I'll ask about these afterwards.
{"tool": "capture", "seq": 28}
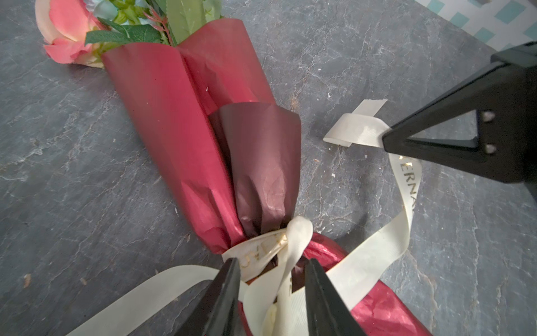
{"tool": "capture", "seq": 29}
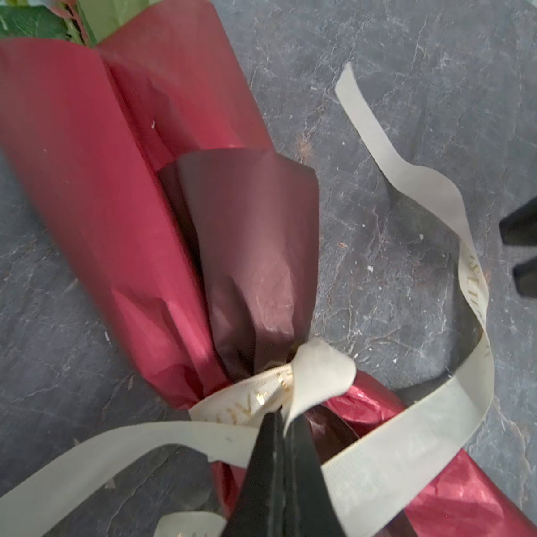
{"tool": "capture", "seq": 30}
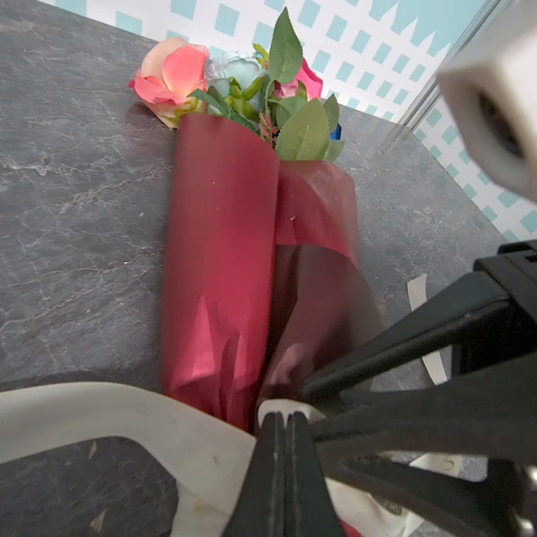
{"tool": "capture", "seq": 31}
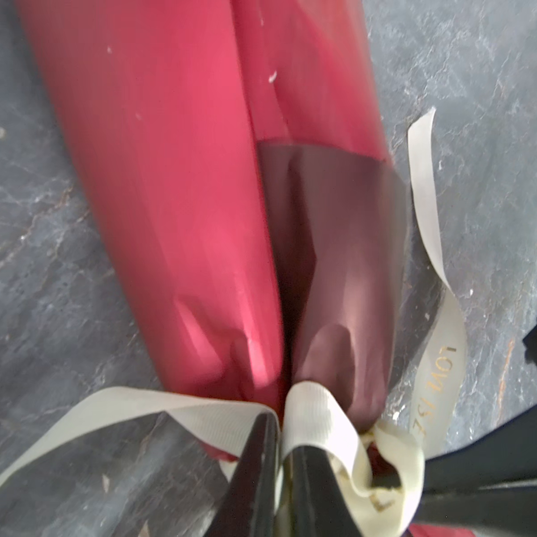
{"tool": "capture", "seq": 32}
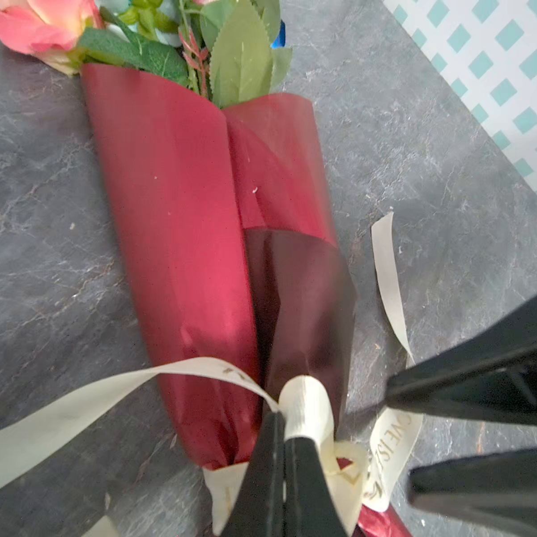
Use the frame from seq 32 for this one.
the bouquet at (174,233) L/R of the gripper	Left
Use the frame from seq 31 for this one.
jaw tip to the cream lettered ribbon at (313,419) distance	0.6 in
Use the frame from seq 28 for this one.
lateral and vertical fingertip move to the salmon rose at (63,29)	Left: 8.3 in, up: 4.5 in
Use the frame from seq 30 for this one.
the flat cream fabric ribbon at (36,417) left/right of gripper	Left
